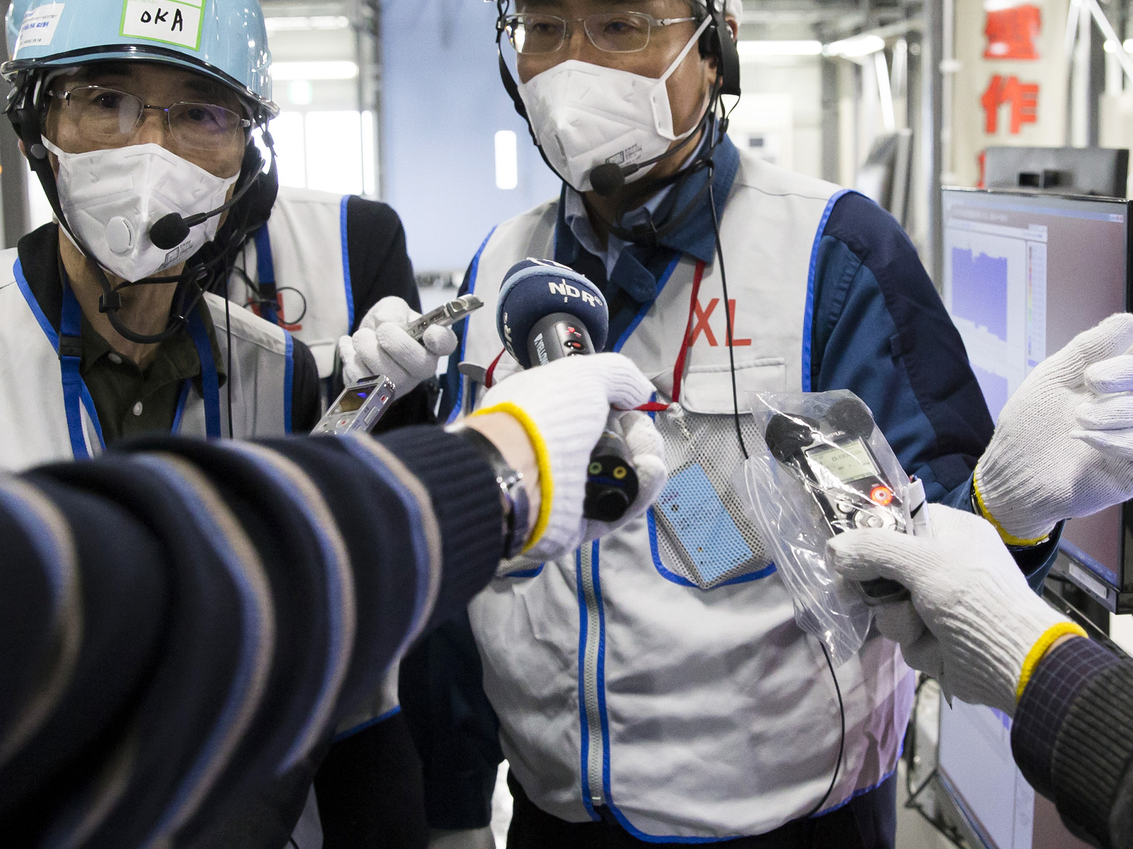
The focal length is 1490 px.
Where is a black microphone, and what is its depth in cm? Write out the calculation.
Position in the image: (553, 336)
Opposite edges: (530, 258), (622, 513)
Apparent size = √((622 - 530)² + (513 - 258)²) = 271 px
Actual size ≈ 21.5 cm
Distance = focal length × actual size / apparent size = 1490 × 21.5 / 271 = 118.2 cm
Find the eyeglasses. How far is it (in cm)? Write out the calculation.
Position in the image: (592, 26)
Opposite edges: (500, 30), (698, 21)
Apparent size = √((698 - 500)² + (30 - 21)²) = 198 px
Actual size ≈ 18.2 cm
Distance = focal length × actual size / apparent size = 1490 × 18.2 / 198 = 137.0 cm
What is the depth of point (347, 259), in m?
1.616
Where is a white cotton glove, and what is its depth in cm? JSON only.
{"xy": [1085, 426], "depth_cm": 113.3}
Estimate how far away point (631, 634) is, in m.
1.231
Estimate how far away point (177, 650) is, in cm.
69.3
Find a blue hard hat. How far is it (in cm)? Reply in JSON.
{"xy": [139, 7], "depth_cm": 132.0}
